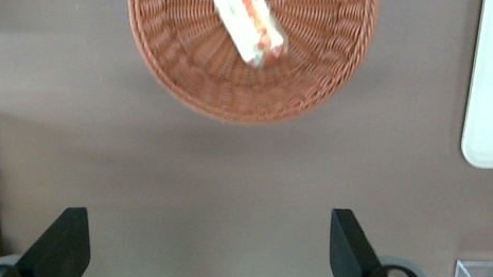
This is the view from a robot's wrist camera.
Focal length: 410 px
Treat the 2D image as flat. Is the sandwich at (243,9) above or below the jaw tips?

Above

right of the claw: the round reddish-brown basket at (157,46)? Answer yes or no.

No

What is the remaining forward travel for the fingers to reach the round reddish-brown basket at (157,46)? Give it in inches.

14.3 inches

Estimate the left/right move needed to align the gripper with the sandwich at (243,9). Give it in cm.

Right 1.4 centimeters

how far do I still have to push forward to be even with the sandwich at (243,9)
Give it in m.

0.296 meters

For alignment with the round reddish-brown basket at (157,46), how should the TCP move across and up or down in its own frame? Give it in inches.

Left 3.7 inches / up 1.6 inches

